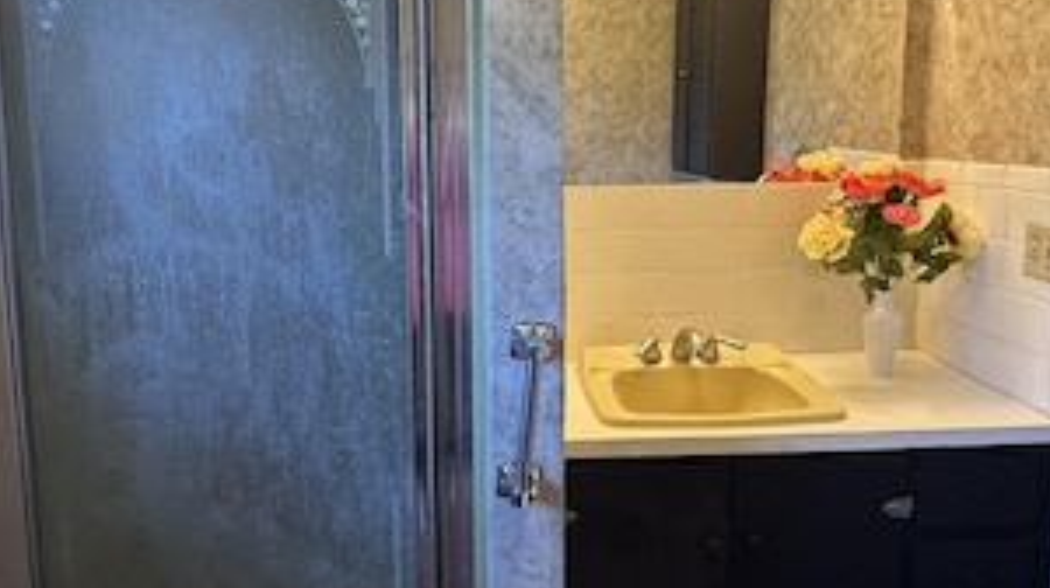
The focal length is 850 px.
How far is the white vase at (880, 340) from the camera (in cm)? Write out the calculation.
Opposite edges: (883, 291), (883, 378)
Real size ≈ 20.8 cm
Size in the image = 378 - 291 = 87 px
Distance from the camera = focal length · real size / size in the image = 850 · 20.8 / 87 = 203.2 cm
